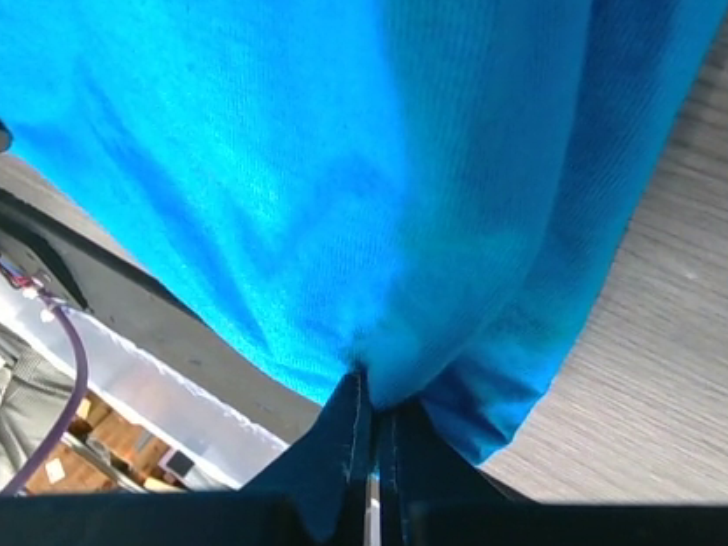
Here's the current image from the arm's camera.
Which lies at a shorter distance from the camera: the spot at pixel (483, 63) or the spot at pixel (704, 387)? the spot at pixel (483, 63)
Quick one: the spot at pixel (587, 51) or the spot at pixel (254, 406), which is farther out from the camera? the spot at pixel (254, 406)
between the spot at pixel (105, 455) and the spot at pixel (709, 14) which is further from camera the spot at pixel (105, 455)
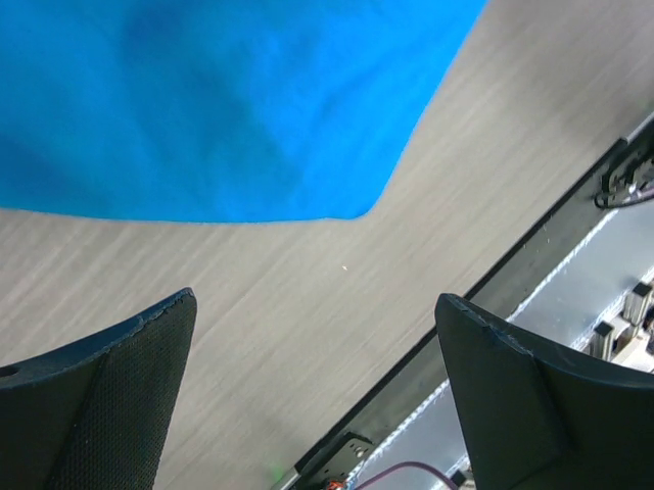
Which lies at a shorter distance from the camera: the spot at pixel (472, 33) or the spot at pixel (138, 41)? the spot at pixel (138, 41)
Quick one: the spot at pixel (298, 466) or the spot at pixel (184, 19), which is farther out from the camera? the spot at pixel (298, 466)
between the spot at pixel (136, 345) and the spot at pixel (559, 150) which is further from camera the spot at pixel (559, 150)
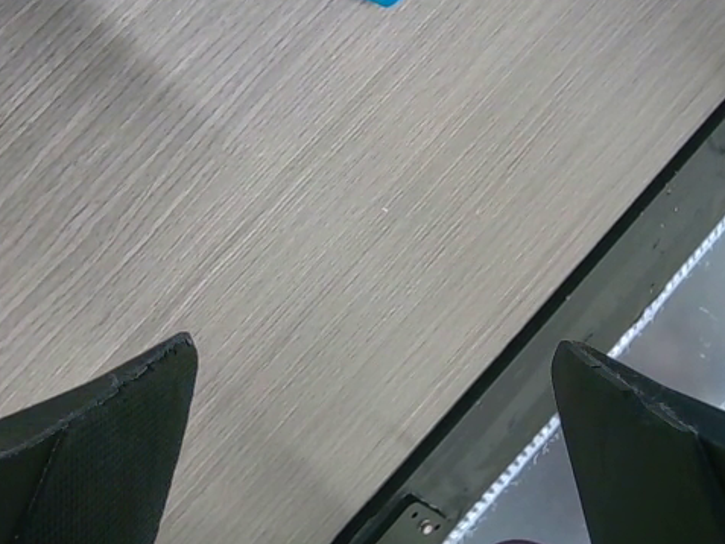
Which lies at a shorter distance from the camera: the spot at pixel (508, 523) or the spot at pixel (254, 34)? the spot at pixel (254, 34)
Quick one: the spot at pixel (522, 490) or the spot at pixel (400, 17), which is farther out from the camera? the spot at pixel (522, 490)
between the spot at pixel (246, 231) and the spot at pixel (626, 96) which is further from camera the spot at pixel (626, 96)
